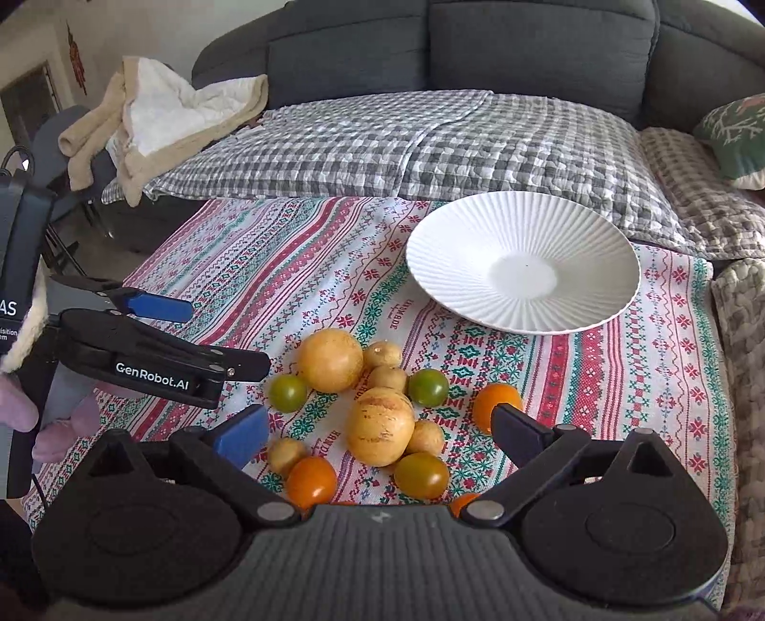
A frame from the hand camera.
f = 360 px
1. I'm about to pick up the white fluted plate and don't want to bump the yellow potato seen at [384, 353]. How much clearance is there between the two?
4.4 centimetres
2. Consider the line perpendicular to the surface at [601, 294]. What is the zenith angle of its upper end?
30°
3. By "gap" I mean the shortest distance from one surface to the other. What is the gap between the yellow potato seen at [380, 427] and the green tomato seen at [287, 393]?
5.9 centimetres
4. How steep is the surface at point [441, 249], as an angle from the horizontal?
29°
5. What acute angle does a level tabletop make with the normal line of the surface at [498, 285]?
82°
